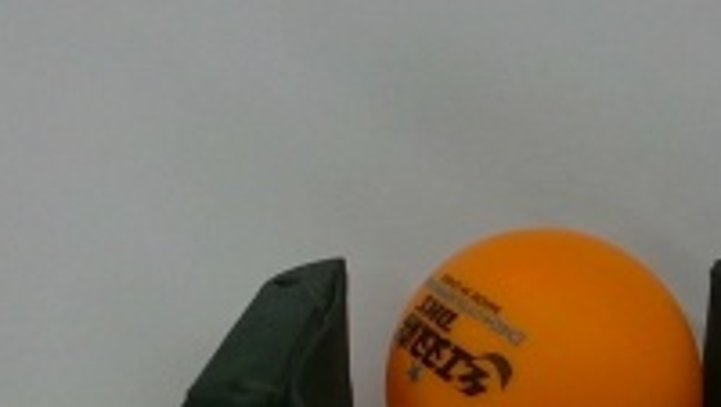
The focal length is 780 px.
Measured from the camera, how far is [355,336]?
0.403 ft

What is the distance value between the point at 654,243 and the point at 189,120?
84 mm

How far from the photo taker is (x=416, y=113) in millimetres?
142

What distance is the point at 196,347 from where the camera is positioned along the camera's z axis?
0.125 meters

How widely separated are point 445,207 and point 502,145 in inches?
0.63

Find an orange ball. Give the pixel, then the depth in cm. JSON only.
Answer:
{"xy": [542, 387], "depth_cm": 7.5}

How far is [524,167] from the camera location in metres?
0.135

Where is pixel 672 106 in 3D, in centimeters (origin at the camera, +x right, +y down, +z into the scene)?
(5.6, -1.8, 13.7)

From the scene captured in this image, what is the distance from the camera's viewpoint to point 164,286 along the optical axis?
5.17 inches

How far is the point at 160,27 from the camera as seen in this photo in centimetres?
15.8

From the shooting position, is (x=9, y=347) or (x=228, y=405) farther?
(x=9, y=347)

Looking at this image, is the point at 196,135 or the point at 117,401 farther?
the point at 196,135

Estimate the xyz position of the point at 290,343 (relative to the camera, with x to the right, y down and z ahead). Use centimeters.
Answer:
(-0.7, 1.4, 7.8)

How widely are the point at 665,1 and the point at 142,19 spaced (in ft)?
0.329

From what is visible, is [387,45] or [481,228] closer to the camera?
[481,228]

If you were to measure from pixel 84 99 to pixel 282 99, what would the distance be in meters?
0.036

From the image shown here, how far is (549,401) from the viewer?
0.075 m

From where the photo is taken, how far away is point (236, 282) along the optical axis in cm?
13.0
